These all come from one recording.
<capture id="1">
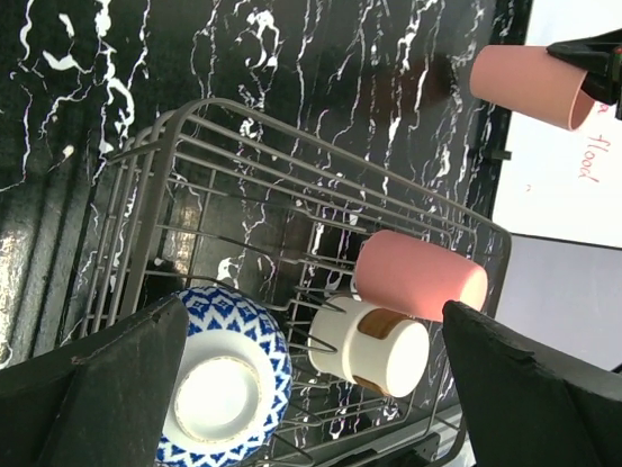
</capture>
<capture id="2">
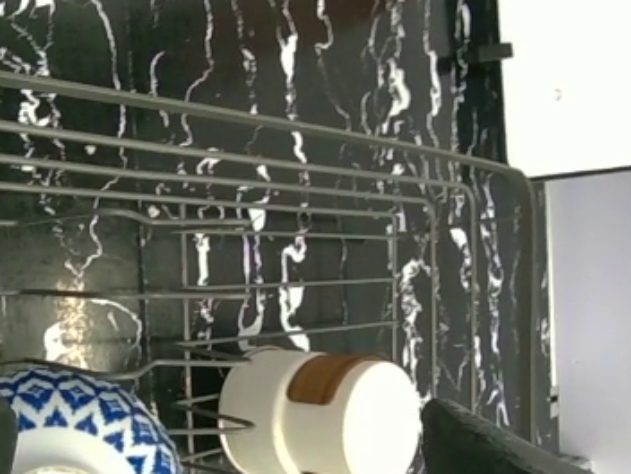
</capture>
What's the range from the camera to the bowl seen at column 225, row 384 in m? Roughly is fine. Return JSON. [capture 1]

{"result_m": 0.24}

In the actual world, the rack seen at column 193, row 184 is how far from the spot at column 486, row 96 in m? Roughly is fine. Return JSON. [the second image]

{"result_m": 0.36}

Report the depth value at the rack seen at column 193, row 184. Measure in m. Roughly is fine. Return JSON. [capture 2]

{"result_m": 0.40}

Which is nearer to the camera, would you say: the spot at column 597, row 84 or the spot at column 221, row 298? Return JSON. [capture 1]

{"result": "spot at column 221, row 298"}

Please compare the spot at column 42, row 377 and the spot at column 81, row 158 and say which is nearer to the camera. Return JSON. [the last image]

{"result": "spot at column 42, row 377"}

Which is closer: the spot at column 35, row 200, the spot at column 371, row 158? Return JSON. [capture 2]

{"result": "spot at column 35, row 200"}

